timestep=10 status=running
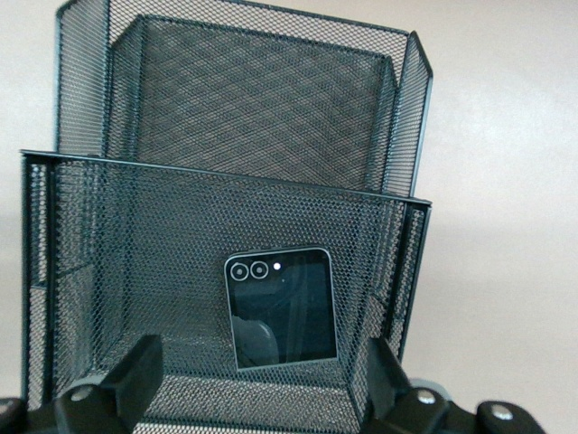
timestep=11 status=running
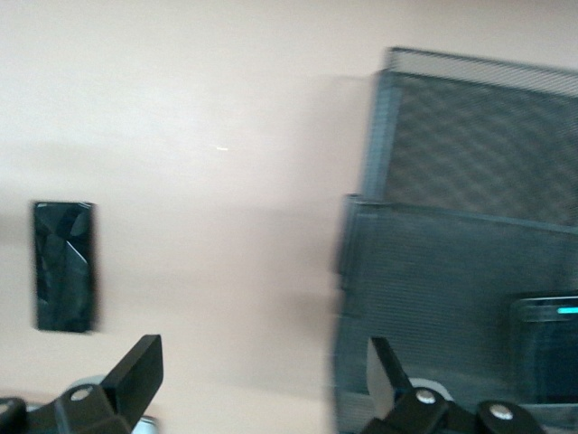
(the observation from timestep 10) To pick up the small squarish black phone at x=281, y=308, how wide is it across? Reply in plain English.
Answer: The span of the small squarish black phone at x=281, y=308 from edge to edge is 7.0 cm.
